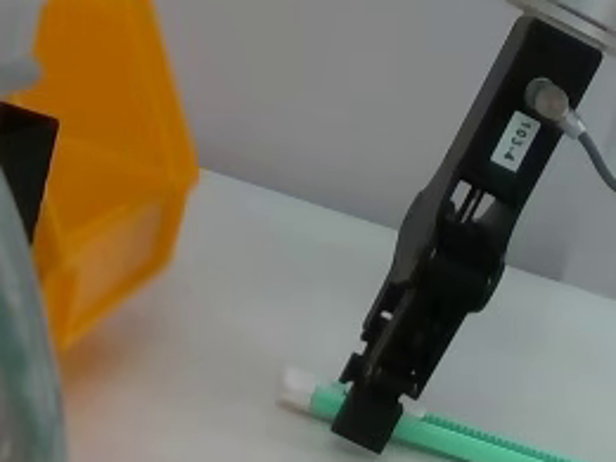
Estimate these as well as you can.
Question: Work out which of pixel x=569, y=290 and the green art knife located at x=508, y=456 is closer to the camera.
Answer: the green art knife located at x=508, y=456

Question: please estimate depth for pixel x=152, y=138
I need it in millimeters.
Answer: about 518 millimeters

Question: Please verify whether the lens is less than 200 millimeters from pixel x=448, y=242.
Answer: no

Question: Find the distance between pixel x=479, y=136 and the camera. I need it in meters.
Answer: about 0.446 meters

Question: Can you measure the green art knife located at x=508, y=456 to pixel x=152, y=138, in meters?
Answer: about 0.168 meters

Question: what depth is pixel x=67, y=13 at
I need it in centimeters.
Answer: about 50.9 centimeters

